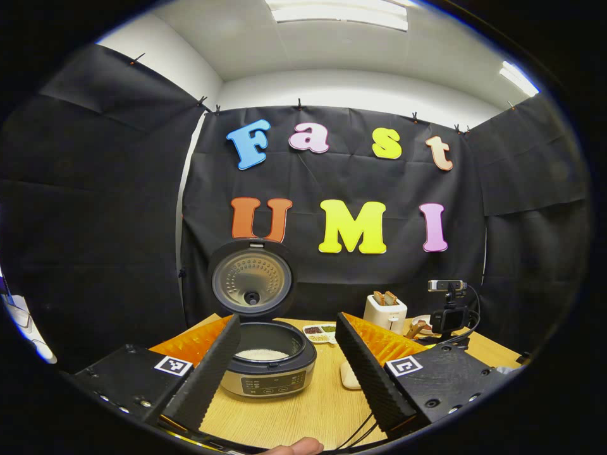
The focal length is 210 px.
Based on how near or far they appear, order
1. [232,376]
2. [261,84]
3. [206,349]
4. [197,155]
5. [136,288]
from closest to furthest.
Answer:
[206,349] < [232,376] < [136,288] < [197,155] < [261,84]

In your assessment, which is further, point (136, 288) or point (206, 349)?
point (136, 288)

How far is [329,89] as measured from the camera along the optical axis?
1173 mm

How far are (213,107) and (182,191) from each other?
2.388 feet

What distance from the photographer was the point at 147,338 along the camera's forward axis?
635 mm

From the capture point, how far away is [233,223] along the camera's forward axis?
957 mm

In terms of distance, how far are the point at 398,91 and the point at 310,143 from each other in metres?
0.978

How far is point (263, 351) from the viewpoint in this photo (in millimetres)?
415

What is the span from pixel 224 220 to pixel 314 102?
3.520ft

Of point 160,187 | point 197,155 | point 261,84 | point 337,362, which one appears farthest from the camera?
point 261,84

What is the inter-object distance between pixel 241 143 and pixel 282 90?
0.766 meters

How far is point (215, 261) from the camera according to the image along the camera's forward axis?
0.424m

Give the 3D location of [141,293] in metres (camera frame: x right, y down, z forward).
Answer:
(-0.762, 0.354, 0.678)

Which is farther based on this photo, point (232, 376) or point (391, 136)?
point (391, 136)

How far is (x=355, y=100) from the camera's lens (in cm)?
109.3

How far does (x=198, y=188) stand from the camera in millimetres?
971

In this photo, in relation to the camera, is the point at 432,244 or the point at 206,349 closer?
the point at 206,349

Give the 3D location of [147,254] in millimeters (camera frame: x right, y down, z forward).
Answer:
(-733, 144, 731)

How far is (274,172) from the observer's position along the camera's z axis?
39.55 inches

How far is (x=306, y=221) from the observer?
96.8 cm

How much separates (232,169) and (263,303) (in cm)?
83.0

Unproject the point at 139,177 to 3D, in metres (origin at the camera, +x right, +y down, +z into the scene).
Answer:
(-0.742, -0.262, 0.666)

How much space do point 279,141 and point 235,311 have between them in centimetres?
96.8
